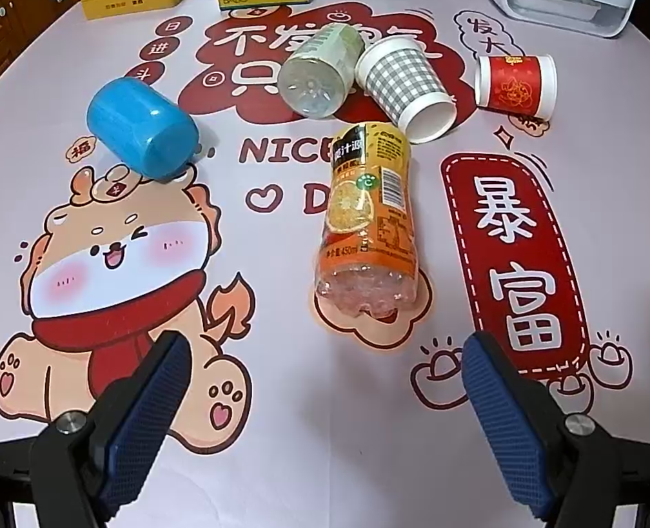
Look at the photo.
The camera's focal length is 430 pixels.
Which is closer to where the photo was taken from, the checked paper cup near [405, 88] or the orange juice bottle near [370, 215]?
orange juice bottle
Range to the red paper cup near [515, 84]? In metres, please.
0.351
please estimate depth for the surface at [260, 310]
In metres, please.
0.280
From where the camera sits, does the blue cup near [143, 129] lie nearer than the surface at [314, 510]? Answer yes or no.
No.
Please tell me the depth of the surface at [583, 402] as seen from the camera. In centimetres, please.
23.9
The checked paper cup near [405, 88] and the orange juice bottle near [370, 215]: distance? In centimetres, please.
15.1
